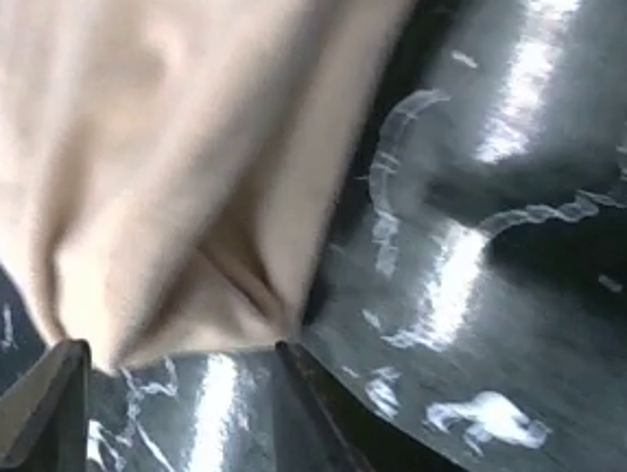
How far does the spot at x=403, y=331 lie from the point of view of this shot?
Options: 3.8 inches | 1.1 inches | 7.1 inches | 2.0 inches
7.1 inches
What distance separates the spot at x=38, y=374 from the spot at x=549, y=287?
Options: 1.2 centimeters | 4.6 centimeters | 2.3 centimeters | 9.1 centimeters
9.1 centimeters
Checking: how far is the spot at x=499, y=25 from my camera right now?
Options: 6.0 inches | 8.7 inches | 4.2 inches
6.0 inches
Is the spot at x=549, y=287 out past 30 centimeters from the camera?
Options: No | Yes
No
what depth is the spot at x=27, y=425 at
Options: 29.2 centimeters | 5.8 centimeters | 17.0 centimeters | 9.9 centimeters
9.9 centimeters
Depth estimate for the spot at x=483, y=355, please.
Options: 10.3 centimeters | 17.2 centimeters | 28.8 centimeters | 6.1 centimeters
17.2 centimeters
